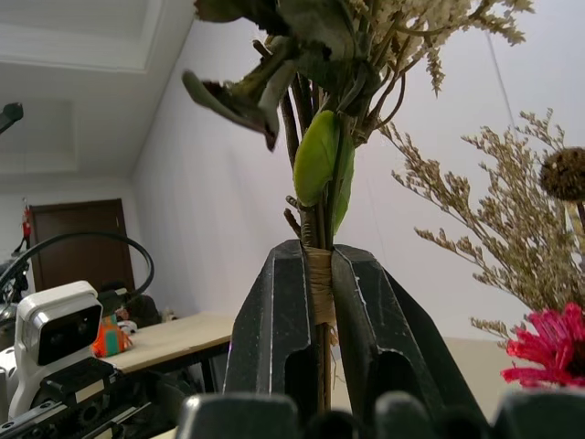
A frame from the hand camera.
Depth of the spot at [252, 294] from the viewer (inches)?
3.0 inches
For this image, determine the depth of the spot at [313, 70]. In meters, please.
0.094 meters
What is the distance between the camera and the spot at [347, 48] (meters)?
0.093 meters
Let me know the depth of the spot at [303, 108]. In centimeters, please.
9.9 centimeters
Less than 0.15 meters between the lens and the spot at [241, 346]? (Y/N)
Y
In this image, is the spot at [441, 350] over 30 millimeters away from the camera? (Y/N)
Y
